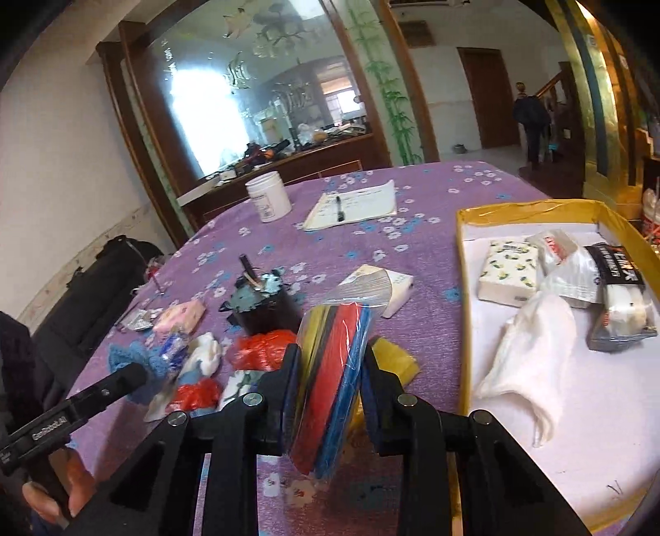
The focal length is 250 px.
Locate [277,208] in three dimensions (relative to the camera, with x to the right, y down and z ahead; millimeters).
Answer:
(-112, -180, 571)

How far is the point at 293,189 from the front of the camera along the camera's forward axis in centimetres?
69.5

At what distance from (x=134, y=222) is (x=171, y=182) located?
1.475 ft

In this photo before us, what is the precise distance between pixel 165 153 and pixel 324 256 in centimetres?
154.1

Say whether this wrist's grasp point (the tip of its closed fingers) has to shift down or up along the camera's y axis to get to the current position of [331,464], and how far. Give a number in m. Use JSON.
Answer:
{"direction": "down", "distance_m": 0.036}

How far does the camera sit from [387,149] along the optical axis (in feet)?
3.51

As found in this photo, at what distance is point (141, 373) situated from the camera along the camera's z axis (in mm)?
145

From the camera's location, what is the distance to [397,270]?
273 millimetres

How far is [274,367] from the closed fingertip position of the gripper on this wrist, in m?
0.08

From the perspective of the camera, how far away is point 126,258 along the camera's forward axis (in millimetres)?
1152

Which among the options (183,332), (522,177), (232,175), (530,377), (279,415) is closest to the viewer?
(279,415)

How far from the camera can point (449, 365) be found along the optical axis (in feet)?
0.54

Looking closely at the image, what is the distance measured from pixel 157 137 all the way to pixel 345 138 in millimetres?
1175

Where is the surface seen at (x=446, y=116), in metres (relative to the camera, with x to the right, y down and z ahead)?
(2.097, -2.907, 3.297)

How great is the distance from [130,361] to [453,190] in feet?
1.78

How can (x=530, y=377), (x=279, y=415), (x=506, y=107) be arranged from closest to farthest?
(x=279, y=415), (x=530, y=377), (x=506, y=107)

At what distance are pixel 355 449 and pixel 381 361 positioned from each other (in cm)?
6.3

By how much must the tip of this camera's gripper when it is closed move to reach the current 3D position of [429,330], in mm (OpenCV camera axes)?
(85, 1, 68)

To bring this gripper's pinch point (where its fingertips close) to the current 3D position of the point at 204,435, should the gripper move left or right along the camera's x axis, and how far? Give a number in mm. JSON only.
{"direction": "left", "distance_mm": 40}

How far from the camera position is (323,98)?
3.465 feet

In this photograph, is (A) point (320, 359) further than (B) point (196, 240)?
No

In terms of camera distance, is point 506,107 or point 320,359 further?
point 506,107

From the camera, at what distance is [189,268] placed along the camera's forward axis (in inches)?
20.76

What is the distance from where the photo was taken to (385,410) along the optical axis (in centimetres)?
7.5

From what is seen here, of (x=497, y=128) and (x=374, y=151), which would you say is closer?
(x=374, y=151)

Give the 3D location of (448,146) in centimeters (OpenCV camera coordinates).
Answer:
(217.6, -245.0, 361.5)

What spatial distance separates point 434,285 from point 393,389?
0.588 feet
